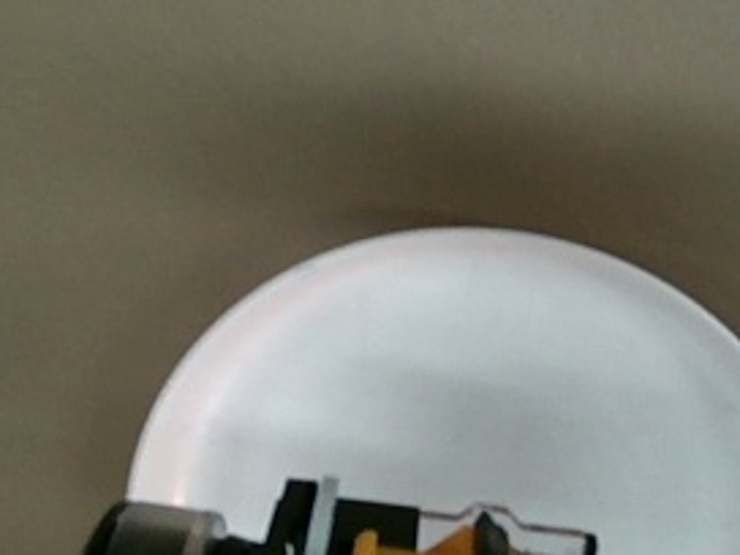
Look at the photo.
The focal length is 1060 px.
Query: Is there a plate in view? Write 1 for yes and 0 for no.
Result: 1
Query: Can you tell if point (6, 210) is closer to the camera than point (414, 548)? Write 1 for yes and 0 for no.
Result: 0
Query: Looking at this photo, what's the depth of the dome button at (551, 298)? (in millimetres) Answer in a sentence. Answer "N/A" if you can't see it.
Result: N/A
